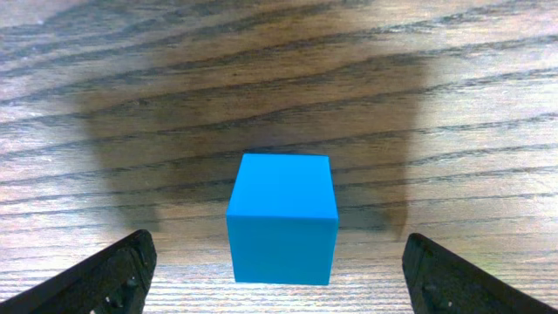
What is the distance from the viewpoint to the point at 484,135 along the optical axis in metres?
0.078

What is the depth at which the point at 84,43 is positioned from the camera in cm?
7.0

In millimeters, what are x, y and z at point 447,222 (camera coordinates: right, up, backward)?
(57, -21, -95)

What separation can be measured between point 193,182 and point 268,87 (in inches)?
1.56

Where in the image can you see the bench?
[453,96]

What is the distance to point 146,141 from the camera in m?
0.084

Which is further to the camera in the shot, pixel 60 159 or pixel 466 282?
pixel 60 159

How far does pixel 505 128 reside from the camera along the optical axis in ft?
0.252

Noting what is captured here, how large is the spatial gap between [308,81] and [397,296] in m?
0.099

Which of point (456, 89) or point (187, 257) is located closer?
point (456, 89)

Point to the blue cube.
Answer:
(282,217)

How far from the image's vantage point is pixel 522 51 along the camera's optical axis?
0.218 ft

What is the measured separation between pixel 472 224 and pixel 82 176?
13.0 cm

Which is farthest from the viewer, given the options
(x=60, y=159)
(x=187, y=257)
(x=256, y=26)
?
(x=187, y=257)

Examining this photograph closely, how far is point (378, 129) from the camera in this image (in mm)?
78

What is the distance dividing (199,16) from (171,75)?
17mm

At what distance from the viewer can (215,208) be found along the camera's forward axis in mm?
96

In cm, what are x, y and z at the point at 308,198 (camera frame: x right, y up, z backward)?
(0.7, -0.9, -6.8)

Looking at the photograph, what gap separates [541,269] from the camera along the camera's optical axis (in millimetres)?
106
